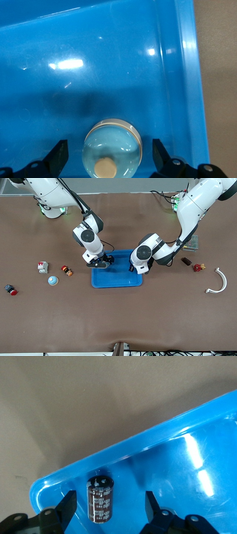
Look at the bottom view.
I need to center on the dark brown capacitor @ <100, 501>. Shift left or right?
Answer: left
